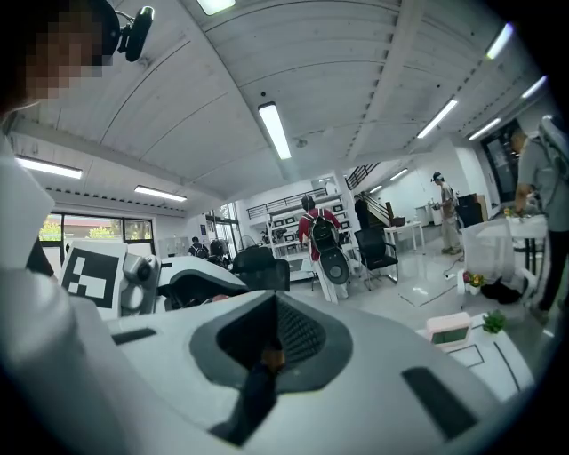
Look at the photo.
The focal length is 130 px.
Input: Tell me the distance between the camera and the surface at 367,254.
Options: 2.0 meters | 4.2 meters
Output: 2.0 meters
Input: distance between the surface at 245,268 and the surface at 219,175?
Options: 5.2 meters | 20.8 meters | 10.3 meters | 2.6 meters
Output: 2.6 meters
Input: Determine the distance from the surface at 335,108 to the surface at 381,165.
Options: 1.2 meters | 2.0 meters | 3.5 meters | 0.7 meters
Output: 3.5 meters
Input: The surface at 245,268 is less than 0.6 meters from camera, true?
Options: Yes | No
Output: No
Input: How far off is the surface at 328,248 from whoever took this picture?
Options: 1.7 meters | 0.4 meters | 0.2 meters | 0.9 meters
Output: 1.7 meters
Input: Could you work out the distance between the surface at 367,254 and the surface at 202,198?
Options: 0.9 meters | 0.4 meters | 2.0 meters | 4.4 meters
Output: 4.4 meters
